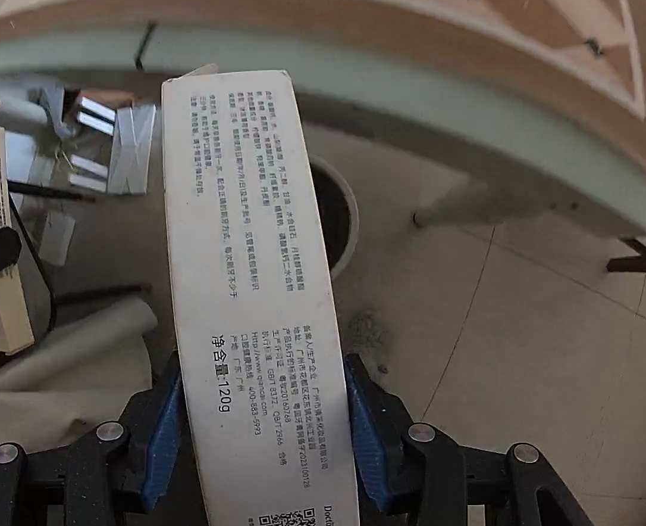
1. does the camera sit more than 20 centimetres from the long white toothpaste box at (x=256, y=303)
no
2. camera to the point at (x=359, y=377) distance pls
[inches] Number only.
4.0
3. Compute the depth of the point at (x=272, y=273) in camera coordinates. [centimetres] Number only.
10.0
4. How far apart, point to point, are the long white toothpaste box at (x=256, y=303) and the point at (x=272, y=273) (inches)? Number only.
0.4
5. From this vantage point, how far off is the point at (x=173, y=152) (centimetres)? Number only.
10.2
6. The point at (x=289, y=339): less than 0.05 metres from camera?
no
